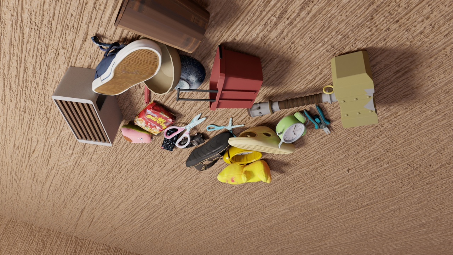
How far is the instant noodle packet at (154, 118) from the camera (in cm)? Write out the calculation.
Opposite edges: (142, 109), (166, 128)
Actual span across the line of sight ≈ 10.0 cm
Span in pixels = √((166 − 142)² + (128 − 109)²) = 31 px
Focal length ≈ 320 px
Depth = focal length × actual span / span in pixels = 320 × 10.0 / 31 = 103.2 cm
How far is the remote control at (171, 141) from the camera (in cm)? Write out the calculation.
Opposite edges: (174, 128), (166, 149)
Actual span across the line of sight ≈ 8.2 cm
Span in pixels = √((174 − 166)² + (149 − 128)²) = 22 px
Depth = focal length × actual span / span in pixels = 320 × 8.2 / 22 = 119.3 cm
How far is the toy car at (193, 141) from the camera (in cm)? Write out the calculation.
Opposite edges: (180, 144), (203, 135)
Actual span across the line of sight ≈ 8.8 cm
Span in pixels = √((203 − 180)² + (144 − 135)²) = 25 px
Depth = focal length × actual span / span in pixels = 320 × 8.8 / 25 = 112.6 cm
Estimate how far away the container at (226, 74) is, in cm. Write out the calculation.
Opposite edges: (177, 89), (259, 89)
Actual span across the line of sight ≈ 20.8 cm
Span in pixels = 259 − 177 = 82 px
Depth = focal length × actual span / span in pixels = 320 × 20.8 / 82 = 81.2 cm
